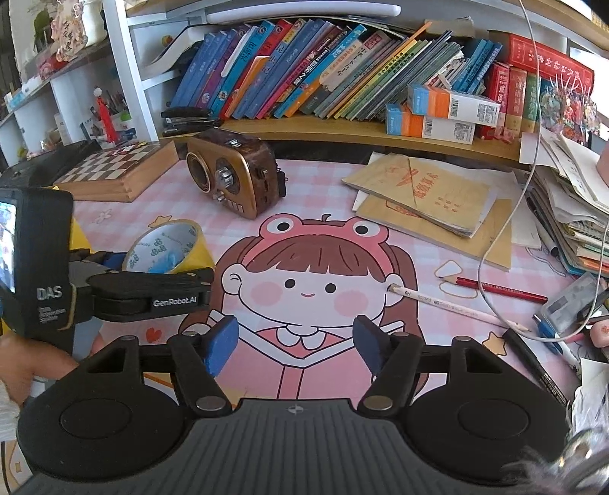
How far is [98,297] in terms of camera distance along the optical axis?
0.430 ft

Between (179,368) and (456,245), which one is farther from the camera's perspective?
(456,245)

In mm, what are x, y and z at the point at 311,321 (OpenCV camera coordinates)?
(15, 56, 226)

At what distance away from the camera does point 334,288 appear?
249mm

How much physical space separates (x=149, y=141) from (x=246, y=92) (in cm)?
21.9

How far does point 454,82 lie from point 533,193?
0.717 ft

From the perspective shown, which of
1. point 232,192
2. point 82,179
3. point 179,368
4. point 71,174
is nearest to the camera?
point 179,368

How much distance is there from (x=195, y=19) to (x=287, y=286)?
0.720 meters

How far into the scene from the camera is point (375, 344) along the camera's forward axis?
3.75 inches

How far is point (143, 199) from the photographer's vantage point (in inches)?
16.06

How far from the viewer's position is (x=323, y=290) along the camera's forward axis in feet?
0.816

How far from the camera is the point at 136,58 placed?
413 millimetres

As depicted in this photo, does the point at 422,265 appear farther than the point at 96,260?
Yes

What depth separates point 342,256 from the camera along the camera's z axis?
0.904ft

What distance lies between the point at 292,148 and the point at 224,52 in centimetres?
23.2

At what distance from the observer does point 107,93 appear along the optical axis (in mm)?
668

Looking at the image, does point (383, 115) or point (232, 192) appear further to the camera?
point (383, 115)

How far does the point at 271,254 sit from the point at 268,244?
0.016 meters

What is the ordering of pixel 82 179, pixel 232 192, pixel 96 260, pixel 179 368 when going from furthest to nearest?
pixel 82 179 → pixel 232 192 → pixel 96 260 → pixel 179 368

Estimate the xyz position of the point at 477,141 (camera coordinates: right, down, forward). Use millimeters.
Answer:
(305, -184, 373)

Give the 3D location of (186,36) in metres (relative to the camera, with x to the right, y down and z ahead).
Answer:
(-0.190, -0.381, 0.367)

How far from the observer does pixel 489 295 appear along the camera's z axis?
0.715 feet

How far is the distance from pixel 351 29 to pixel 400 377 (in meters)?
0.475
